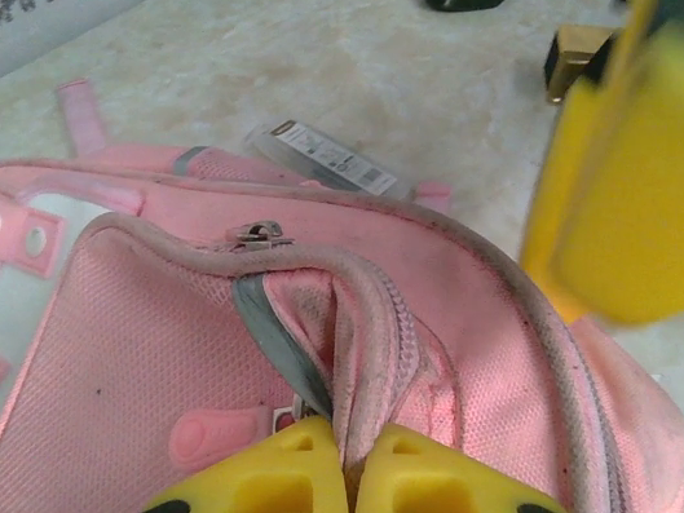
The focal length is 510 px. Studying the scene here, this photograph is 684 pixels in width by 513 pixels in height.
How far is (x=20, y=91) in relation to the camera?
0.478 metres

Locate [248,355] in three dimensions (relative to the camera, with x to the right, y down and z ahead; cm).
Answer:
(-2.4, 2.6, 13.1)

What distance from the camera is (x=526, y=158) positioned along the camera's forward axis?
1.348ft

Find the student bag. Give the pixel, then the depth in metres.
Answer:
(164, 377), 0.146 metres

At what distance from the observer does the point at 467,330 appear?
0.385 ft

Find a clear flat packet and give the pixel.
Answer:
[327,160]

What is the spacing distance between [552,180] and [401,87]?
0.368 meters

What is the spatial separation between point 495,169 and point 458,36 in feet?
0.657

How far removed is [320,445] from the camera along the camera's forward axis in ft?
0.262

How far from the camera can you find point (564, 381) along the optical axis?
3.98 inches

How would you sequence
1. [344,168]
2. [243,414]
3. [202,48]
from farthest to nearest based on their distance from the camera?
[202,48] → [344,168] → [243,414]

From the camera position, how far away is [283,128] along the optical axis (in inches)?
16.22

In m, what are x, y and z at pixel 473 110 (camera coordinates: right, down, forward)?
(0.117, -0.130, 0.451)

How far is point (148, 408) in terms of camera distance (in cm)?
14.8

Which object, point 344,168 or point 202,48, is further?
point 202,48

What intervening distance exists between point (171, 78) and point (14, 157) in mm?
154

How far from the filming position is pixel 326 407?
0.327 ft

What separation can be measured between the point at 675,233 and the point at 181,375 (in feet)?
0.405

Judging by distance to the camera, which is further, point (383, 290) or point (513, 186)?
point (513, 186)
